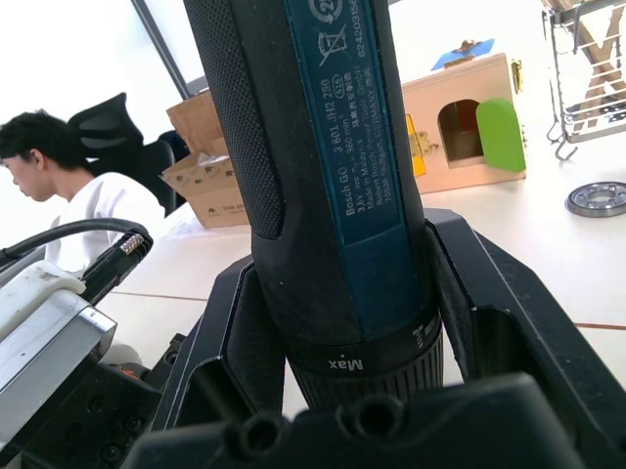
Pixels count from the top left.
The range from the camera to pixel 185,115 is 65.8 cm.
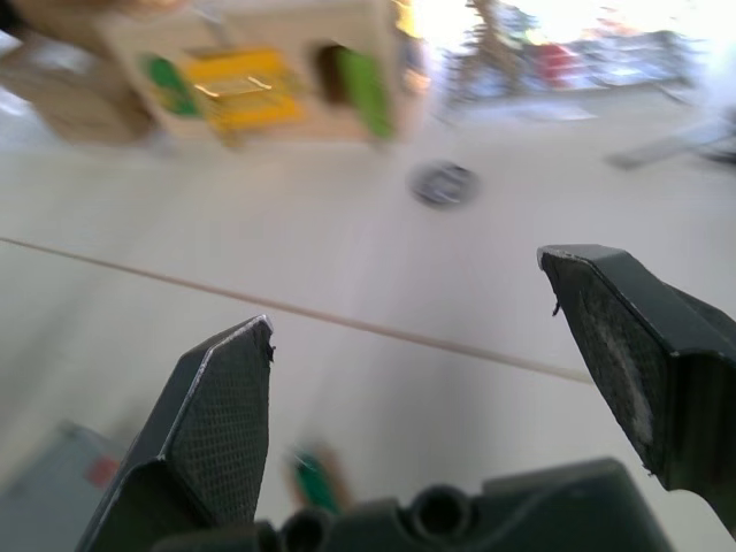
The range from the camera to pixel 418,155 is 37.6 cm.
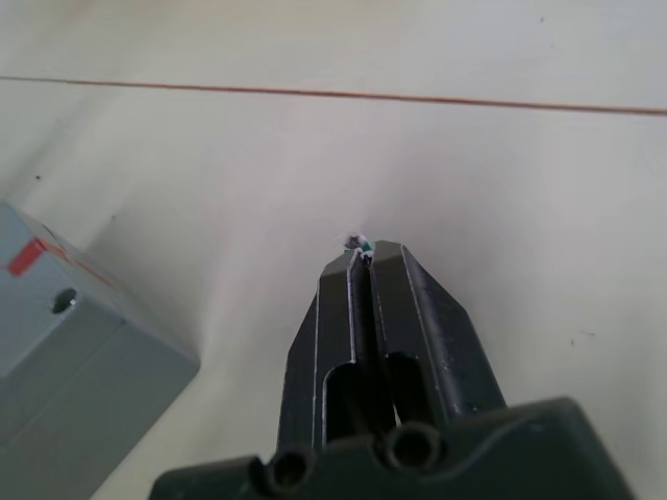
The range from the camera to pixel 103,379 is 10.9 cm.
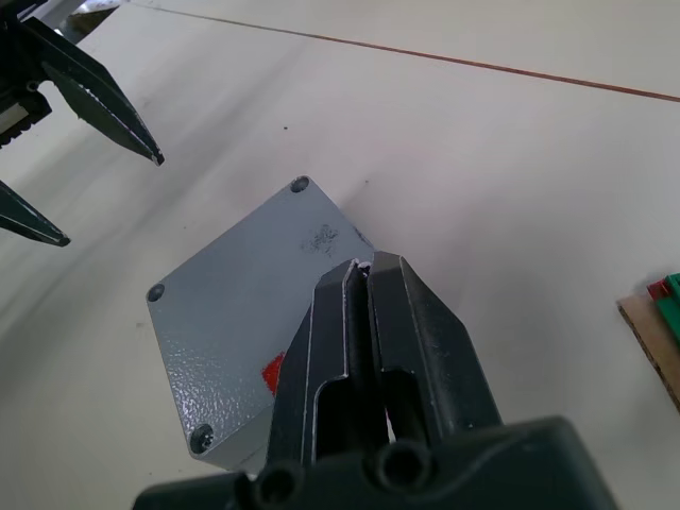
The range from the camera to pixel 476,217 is 18.6 cm.
